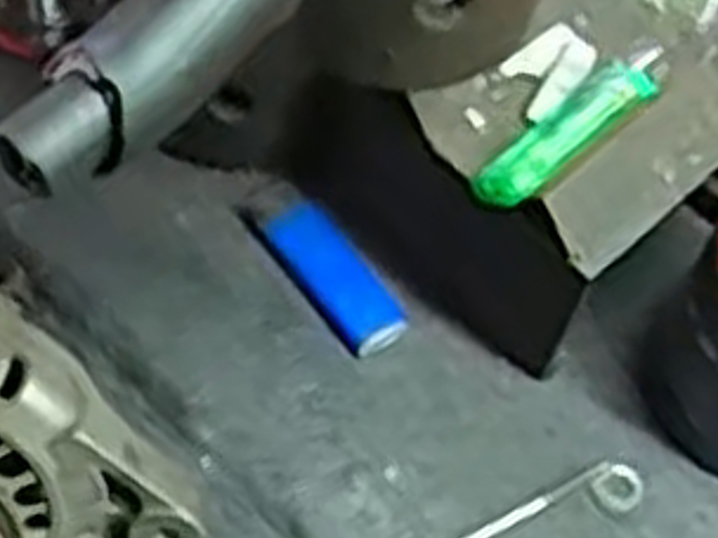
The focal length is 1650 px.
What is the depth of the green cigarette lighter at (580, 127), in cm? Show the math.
Edge pixels: (481, 205), (664, 48)
Actual span ≈ 8.3 cm
Span in the image = √((664 − 481)² + (205 − 48)²) = 241 px
Distance = focal length × actual span / span in the image = 1650 × 8.3 / 241 = 56.8 cm
